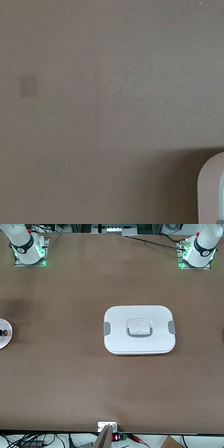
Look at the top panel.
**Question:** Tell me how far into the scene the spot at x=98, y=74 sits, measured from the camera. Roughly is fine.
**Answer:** 0.63 meters

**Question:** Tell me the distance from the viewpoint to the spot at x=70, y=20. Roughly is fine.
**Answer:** 0.63 meters

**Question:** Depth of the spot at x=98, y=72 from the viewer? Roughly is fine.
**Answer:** 0.63 meters

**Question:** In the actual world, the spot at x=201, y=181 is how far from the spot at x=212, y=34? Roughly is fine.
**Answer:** 0.21 meters

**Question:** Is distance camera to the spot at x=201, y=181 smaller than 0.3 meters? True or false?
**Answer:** false

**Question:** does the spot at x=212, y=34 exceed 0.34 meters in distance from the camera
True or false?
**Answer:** true

